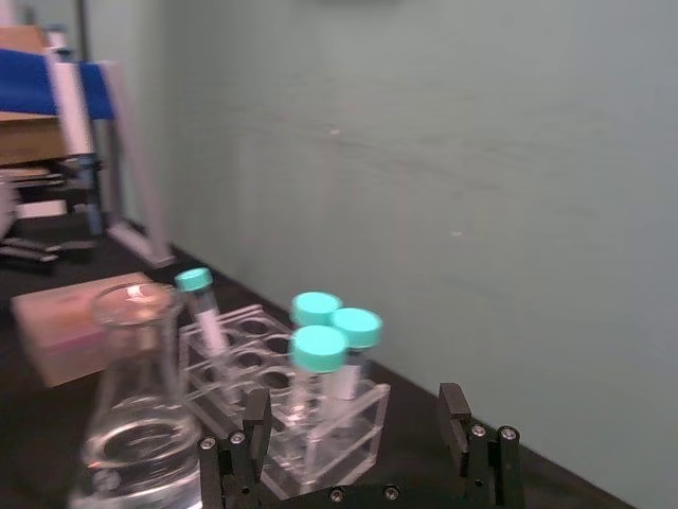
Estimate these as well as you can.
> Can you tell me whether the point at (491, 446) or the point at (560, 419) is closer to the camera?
the point at (491, 446)
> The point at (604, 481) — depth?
roughly 68.0 centimeters
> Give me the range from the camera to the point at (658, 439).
roughly 61.3 centimeters
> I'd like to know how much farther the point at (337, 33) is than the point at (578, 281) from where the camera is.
roughly 19.6 centimeters
